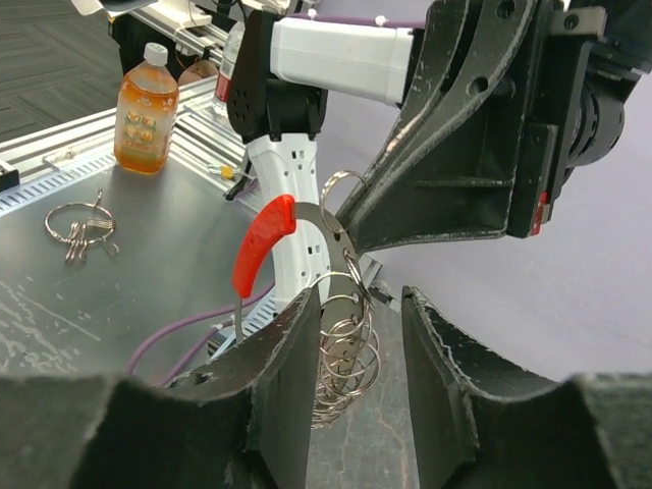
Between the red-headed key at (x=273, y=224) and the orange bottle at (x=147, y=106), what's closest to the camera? red-headed key
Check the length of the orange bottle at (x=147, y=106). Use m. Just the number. 0.202
